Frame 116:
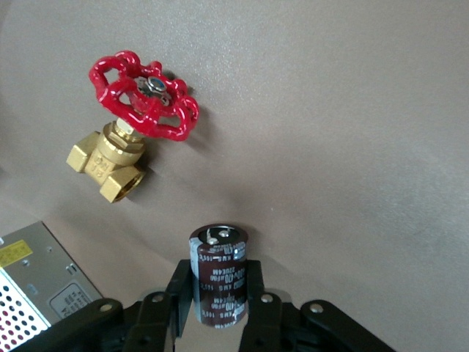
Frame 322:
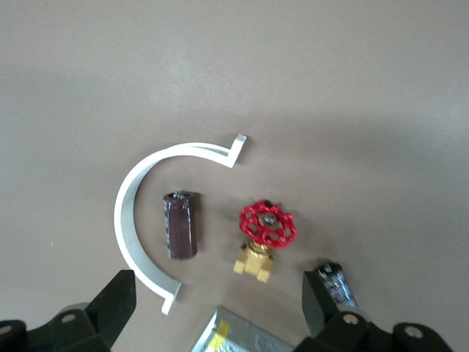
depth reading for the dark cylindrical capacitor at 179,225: 0.27 metres
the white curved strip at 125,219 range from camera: 0.29 metres
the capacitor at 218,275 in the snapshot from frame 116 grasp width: 0.03 metres
